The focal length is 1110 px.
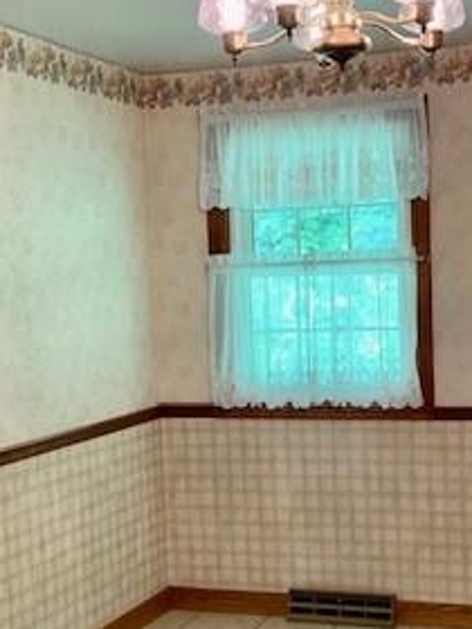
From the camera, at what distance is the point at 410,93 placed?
4509mm

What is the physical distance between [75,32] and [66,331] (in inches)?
42.8

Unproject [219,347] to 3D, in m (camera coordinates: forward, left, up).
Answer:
(4.87, 0.07, -0.14)

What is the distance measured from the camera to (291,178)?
4.63 meters

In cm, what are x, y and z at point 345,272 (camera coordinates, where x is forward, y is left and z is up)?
(459, -45, 17)

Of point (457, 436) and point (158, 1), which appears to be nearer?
point (158, 1)

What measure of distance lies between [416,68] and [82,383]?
1830mm

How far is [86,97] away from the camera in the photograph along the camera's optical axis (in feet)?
14.8

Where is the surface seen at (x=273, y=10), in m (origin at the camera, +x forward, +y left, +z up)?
(2.40, -0.08, 0.64)

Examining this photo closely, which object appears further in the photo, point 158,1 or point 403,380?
point 403,380

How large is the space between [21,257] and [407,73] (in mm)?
1714

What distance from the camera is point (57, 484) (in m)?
4.18

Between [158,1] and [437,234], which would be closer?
[158,1]

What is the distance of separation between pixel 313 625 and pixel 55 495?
51.0 inches

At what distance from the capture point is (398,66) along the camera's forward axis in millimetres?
4525

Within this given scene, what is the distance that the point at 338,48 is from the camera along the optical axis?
2324 mm

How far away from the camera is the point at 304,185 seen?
461 cm

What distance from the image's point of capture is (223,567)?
4936 mm

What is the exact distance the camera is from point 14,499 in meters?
3.92

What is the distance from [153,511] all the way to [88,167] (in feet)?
4.99

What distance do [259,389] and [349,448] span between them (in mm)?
462
